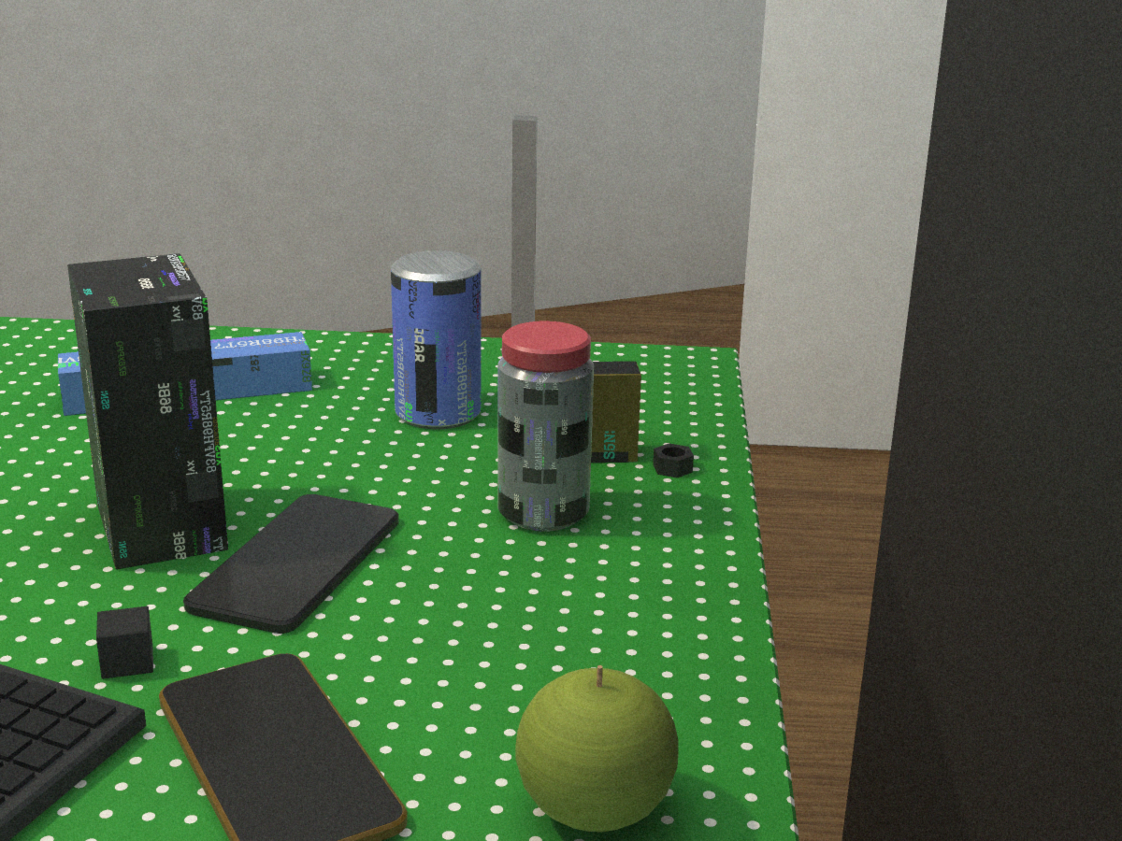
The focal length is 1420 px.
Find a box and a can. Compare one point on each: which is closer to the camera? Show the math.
Box: pixel (150, 407), depth ~ 83.8 cm
Can: pixel (437, 338), depth ~ 103.6 cm
Depths: 83.8 < 103.6
Answer: box
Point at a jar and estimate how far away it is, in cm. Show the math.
Location: (544, 425)
Opposite edges: (542, 531), (547, 321)
Span in pixels = sqrt((547 - 542)**2 + (531 - 321)**2) = 210 px
Actual span ~ 13.5 cm
Depth = focal length * actual span / span in pixels = 1420 * 13.5 / 210 = 91.3 cm
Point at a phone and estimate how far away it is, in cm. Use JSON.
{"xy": [292, 563], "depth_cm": 86.4}
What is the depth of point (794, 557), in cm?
270.0
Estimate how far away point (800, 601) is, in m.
2.553
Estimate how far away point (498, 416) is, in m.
0.912
